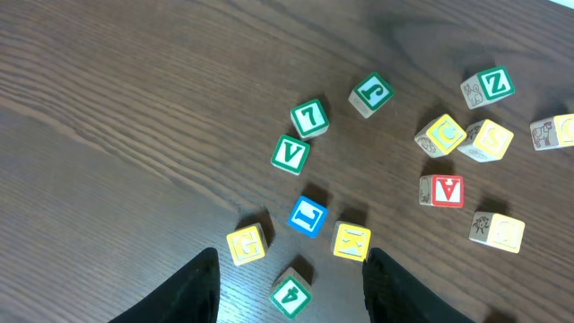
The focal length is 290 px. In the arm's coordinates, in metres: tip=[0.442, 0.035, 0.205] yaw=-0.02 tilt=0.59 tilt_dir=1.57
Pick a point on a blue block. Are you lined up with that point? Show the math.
Blue block: pixel (309, 213)
Where the gripper would land: (289, 223)
Error right in the image ≈ 0.019 m
Error up in the image ≈ 0.008 m
Image right, in the arm's axes = (cos(yaw), sin(yaw)) = (cos(-0.02), sin(-0.02)) = (1.000, -0.020)
Image up, in the arm's axes = (-sin(yaw), cos(yaw)) = (0.020, 1.000)
Move = error right × image right + error up × image up = 0.019 × (1.000, -0.020) + 0.008 × (0.020, 1.000) = (0.019, 0.008) m
Goal = tip + move = (0.442, 0.035) + (0.019, 0.008) = (0.461, 0.043) m
Distance to move = √(0.019² + 0.008²) = 0.021 m
Lined up (within 0.02 m)? 0.021 ≥ 0.02, so no
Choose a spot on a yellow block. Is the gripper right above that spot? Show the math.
Yellow block: pixel (246, 240)
Where the gripper would land: (289, 223)
Error right in the image ≈ -0.040 m
Error up in the image ≈ -0.017 m
Image right, in the arm's axes = (cos(yaw), sin(yaw)) = (cos(-0.02), sin(-0.02)) = (1.000, -0.020)
Image up, in the arm's axes = (-sin(yaw), cos(yaw)) = (0.020, 1.000)
Move = error right × image right + error up × image up = -0.040 × (1.000, -0.020) + (-0.017) × (0.020, 1.000) = (-0.040, -0.016) m
Goal = tip + move = (0.442, 0.035) + (-0.040, -0.016) = (0.402, 0.019) m
Distance to move = √((-0.040)² + (-0.016)²) = 0.043 m
Lined up (within 0.02 m)? 0.043 ≥ 0.02, so no
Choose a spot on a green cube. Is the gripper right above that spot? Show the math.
Green cube: pixel (309, 119)
Where the gripper would land: (289, 223)
Error right in the image ≈ 0.019 m
Error up in the image ≈ 0.098 m
Image right, in the arm's axes = (cos(yaw), sin(yaw)) = (cos(-0.02), sin(-0.02)) = (1.000, -0.020)
Image up, in the arm's axes = (-sin(yaw), cos(yaw)) = (0.020, 1.000)
Move = error right × image right + error up × image up = 0.019 × (1.000, -0.020) + 0.098 × (0.020, 1.000) = (0.021, 0.098) m
Goal = tip + move = (0.442, 0.035) + (0.021, 0.098) = (0.463, 0.133) m
Distance to move = √(0.021² + 0.098²) = 0.100 m
Lined up (within 0.02 m)? 0.100 ≥ 0.02, so no
